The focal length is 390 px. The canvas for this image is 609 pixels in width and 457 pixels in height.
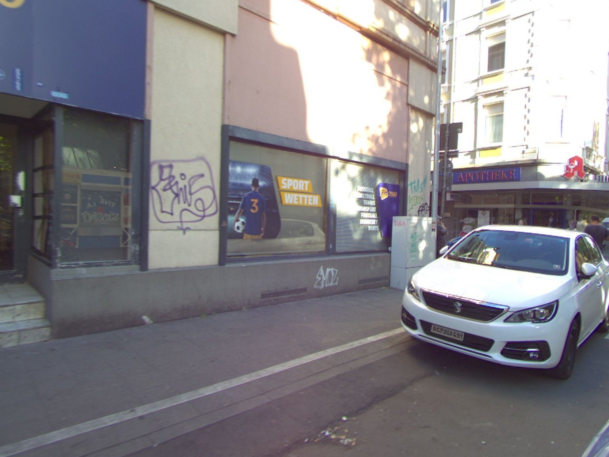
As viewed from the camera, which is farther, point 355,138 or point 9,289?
point 355,138

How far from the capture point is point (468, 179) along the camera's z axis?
19.5 metres

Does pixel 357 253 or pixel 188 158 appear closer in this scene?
pixel 188 158

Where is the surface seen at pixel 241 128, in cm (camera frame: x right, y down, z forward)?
(-92, -140, 576)

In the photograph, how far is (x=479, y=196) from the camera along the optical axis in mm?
24178

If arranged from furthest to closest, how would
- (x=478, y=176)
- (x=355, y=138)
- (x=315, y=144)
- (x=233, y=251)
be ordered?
(x=478, y=176) > (x=355, y=138) > (x=315, y=144) > (x=233, y=251)

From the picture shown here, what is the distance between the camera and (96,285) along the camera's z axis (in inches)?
176

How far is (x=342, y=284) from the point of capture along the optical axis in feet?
24.1

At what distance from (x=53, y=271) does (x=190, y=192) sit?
6.00 feet

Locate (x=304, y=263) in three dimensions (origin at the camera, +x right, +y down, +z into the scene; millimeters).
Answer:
(-2, 558, 6624)

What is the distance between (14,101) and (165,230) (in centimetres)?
249

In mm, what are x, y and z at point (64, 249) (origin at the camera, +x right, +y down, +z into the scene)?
(-2790, 236, 4593)

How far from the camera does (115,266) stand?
4.68m

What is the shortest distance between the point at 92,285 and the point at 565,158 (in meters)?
20.4

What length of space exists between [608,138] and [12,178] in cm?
2805

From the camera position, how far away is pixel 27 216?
5.22 metres

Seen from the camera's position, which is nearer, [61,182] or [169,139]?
[61,182]

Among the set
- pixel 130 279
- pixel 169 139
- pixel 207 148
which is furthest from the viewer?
pixel 207 148

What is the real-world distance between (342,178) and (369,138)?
3.50 feet

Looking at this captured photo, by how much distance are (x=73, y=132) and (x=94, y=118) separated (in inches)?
12.1

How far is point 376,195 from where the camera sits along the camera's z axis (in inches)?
325

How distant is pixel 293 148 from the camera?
6.60 m

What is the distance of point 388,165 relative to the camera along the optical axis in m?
8.34
